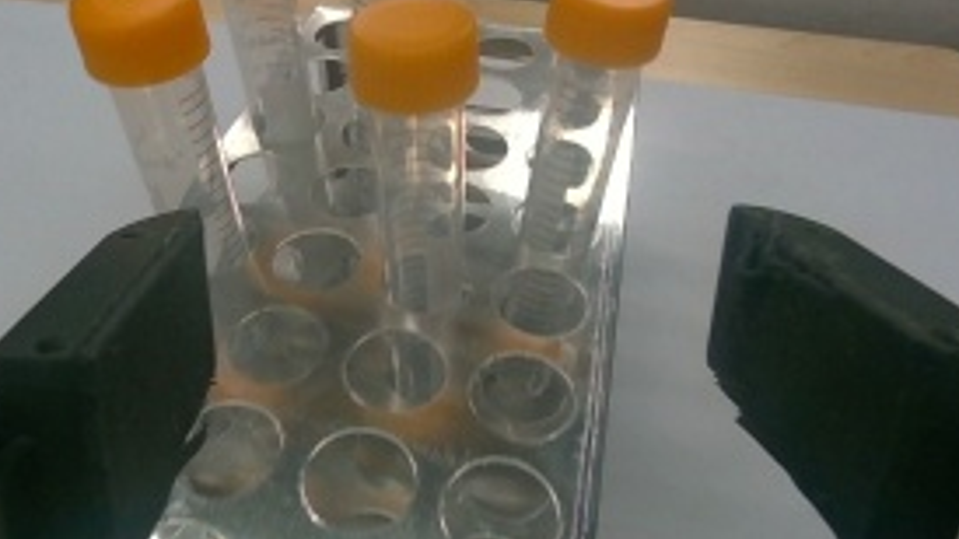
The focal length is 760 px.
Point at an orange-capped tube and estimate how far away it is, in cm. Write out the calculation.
Pixel: (414, 57)
Edges: (348, 54), (477, 54)
Size in the image = 477 - 348 = 129 px
Real size ≈ 2.0 cm
Depth = focal length × real size / size in the image = 760 × 2.0 / 129 = 11.8 cm
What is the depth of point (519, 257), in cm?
16.2
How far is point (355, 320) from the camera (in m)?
0.150
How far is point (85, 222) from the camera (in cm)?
27.9
